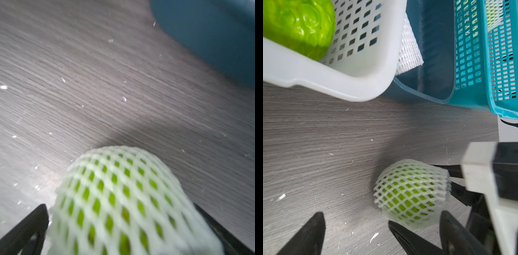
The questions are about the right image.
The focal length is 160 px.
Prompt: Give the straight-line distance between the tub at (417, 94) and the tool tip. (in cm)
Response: 14.4

